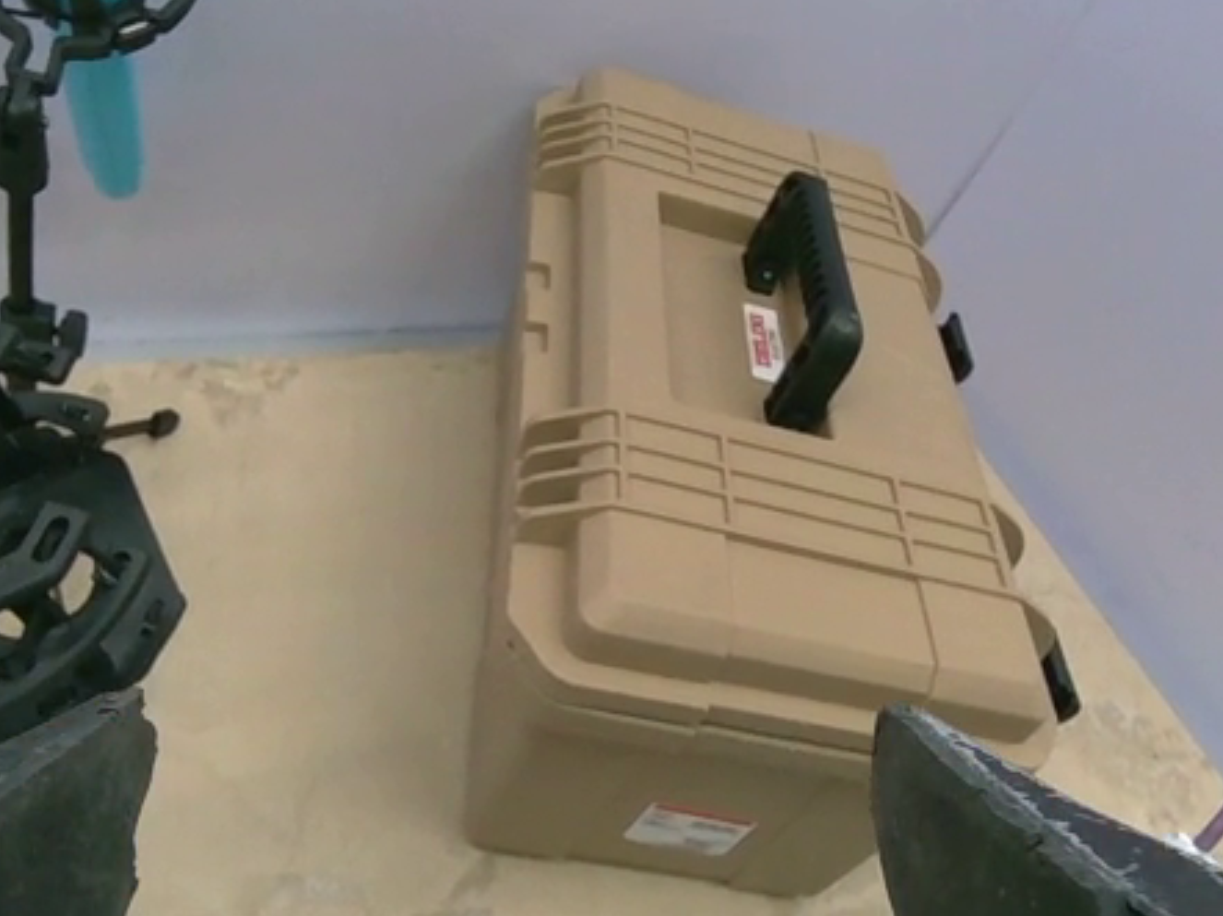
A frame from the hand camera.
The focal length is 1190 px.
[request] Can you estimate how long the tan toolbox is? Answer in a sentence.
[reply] Measured along its longest side, the tan toolbox is about 44.6 cm.
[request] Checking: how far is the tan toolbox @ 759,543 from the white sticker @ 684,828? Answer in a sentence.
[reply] distance from the tan toolbox @ 759,543 to the white sticker @ 684,828 is roughly 16.5 cm
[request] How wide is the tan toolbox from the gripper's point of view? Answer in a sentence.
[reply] Edge to edge, the tan toolbox spans 22.6 cm.
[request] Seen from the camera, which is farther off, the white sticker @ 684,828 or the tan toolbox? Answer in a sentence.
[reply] As for the white sticker @ 684,828 and the tan toolbox, the farther away is the white sticker.
